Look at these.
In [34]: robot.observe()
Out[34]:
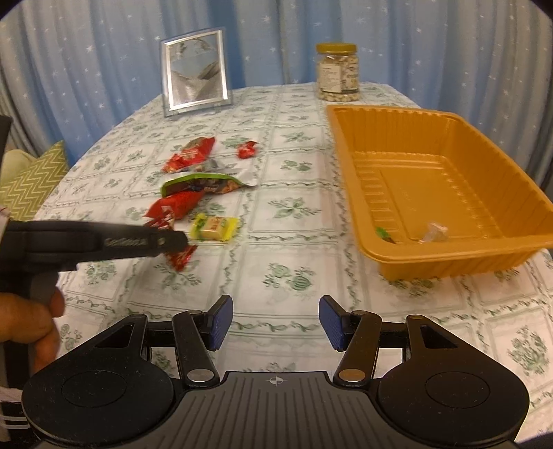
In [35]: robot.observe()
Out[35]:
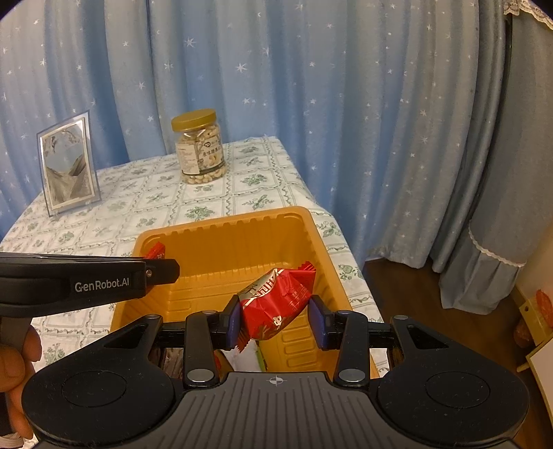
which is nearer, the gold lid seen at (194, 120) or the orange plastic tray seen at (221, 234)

the orange plastic tray

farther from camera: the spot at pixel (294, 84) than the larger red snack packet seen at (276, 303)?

yep

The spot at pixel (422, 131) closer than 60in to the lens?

yep

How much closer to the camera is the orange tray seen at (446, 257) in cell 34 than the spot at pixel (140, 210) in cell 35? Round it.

13in

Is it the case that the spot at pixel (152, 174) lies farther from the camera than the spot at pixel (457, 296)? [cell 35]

nope

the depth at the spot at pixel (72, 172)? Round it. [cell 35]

17in

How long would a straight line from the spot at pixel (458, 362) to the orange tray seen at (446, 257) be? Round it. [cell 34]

4in

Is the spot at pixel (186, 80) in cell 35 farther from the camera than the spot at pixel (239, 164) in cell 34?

yep

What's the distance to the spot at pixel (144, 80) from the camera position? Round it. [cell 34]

28in

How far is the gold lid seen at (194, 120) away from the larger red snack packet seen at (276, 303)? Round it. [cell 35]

17in

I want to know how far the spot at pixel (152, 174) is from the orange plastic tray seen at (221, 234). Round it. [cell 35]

15in

